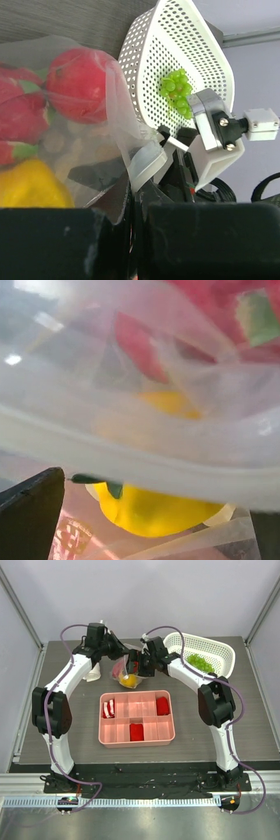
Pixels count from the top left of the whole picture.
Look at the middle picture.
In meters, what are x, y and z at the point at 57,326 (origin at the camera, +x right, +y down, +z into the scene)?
(-0.069, -0.078, 0.277)

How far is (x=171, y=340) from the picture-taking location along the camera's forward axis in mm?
226

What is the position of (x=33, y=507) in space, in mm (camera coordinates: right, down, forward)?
(-38, 31, 116)

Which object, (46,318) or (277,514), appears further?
(46,318)

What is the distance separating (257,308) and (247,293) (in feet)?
0.037

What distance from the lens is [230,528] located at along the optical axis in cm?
23.4

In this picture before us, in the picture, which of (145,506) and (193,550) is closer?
(145,506)

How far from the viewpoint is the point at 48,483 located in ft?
0.429

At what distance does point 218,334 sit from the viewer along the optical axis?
211mm

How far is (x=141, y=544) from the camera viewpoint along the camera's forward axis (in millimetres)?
229

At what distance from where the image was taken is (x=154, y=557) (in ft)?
0.727

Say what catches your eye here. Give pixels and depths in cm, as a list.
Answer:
- yellow pepper (154,507): 15.6 cm

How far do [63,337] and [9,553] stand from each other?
0.692ft

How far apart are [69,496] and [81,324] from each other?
0.138 m

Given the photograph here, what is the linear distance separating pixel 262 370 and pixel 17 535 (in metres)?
0.168

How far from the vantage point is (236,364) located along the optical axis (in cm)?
20.9

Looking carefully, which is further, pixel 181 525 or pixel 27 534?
pixel 181 525

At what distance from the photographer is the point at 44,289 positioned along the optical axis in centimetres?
27.7
